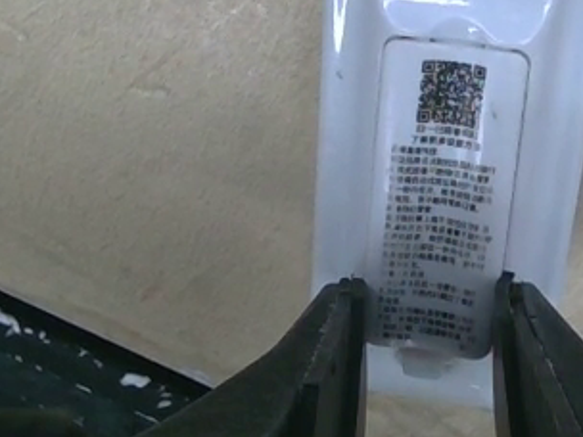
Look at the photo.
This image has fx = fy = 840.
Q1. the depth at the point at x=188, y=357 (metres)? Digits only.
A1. 0.205

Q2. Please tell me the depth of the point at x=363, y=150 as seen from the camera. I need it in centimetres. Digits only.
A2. 15.0

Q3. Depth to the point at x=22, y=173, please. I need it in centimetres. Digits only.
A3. 19.4

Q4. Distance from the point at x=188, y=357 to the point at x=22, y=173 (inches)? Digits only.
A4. 2.2

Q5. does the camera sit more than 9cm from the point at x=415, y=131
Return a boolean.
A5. True

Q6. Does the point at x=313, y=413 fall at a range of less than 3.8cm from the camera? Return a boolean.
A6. False

